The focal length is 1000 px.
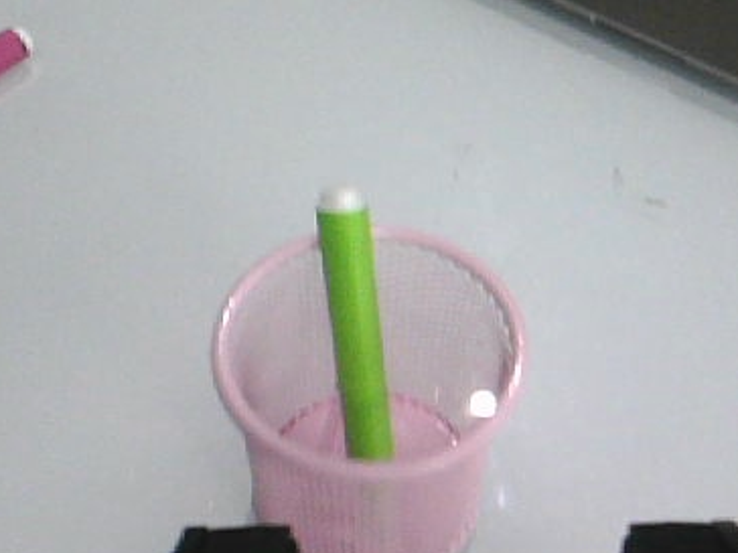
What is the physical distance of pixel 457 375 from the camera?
328 mm

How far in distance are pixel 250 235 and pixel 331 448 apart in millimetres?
114

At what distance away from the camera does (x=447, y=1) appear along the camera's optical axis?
21.25 inches

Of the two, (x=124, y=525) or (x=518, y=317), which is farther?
(x=124, y=525)

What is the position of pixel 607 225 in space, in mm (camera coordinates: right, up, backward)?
(106, 23, -442)

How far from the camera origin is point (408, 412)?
0.371 m

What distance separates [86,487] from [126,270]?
0.326 feet

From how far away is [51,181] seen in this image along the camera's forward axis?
0.455 metres

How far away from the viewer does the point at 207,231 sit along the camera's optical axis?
1.434 feet

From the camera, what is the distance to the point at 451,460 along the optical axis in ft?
0.847

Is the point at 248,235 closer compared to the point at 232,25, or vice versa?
the point at 248,235

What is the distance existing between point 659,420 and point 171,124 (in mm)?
260

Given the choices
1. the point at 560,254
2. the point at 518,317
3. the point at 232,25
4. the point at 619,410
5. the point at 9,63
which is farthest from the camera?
the point at 232,25

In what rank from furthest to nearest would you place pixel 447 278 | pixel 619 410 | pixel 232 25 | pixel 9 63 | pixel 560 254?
pixel 232 25 > pixel 9 63 > pixel 560 254 > pixel 619 410 > pixel 447 278

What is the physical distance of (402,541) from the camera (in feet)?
0.998

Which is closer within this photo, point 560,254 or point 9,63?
point 560,254

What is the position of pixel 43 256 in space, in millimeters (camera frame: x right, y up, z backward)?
(-135, 8, -428)

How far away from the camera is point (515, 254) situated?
431 millimetres

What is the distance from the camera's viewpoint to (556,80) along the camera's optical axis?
0.502 meters

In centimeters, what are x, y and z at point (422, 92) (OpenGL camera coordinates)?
(2.7, 9.0, -49.5)

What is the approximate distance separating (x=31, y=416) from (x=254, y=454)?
0.136 meters

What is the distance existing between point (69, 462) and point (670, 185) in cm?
28.5

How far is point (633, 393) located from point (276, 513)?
6.15 inches
